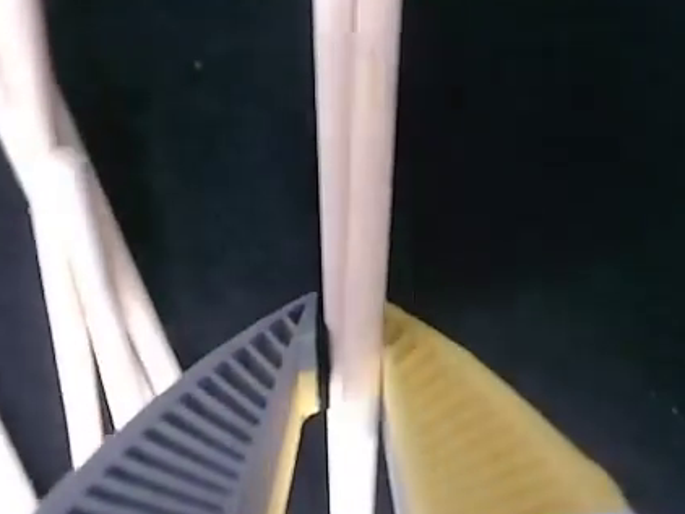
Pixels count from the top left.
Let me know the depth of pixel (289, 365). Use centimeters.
11.4 centimeters

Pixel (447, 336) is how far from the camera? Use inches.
5.4 inches

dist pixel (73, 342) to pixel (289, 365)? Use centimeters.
4.7 centimeters

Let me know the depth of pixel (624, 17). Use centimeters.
10.8 centimeters

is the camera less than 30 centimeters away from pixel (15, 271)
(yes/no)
Yes

